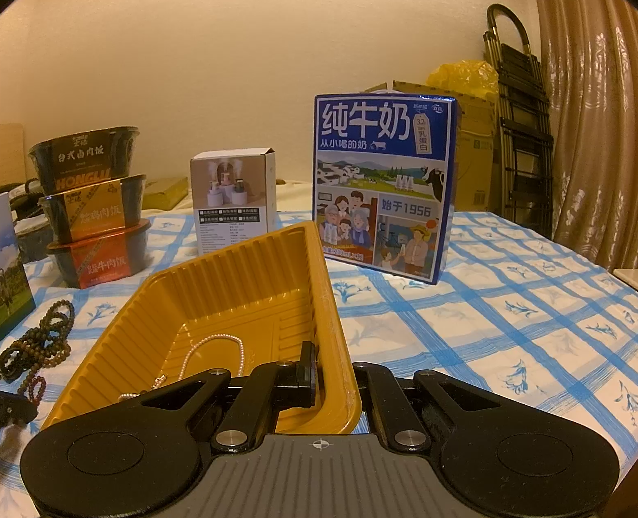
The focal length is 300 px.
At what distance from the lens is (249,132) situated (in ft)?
3.953

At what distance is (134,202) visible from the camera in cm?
44.3

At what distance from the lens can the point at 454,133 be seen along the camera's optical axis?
36.3cm

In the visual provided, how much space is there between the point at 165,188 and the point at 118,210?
1.962 ft

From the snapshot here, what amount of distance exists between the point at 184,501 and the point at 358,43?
59.84 inches

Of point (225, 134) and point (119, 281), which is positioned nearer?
point (119, 281)

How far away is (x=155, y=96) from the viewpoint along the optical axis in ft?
3.423

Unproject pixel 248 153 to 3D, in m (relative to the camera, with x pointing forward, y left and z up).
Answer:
(0.481, 0.117, 0.178)

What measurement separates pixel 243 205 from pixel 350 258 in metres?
0.201

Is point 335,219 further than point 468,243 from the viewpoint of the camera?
No

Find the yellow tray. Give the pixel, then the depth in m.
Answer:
[240, 289], 0.333 m

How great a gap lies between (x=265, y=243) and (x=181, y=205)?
2.701ft

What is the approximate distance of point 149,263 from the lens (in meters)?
0.520

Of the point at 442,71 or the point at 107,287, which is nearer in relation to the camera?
the point at 107,287

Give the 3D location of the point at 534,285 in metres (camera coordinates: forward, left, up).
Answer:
(0.441, -0.382, -0.040)

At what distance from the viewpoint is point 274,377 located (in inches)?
3.42

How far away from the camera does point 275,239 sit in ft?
1.064

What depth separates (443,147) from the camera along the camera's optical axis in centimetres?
37.7
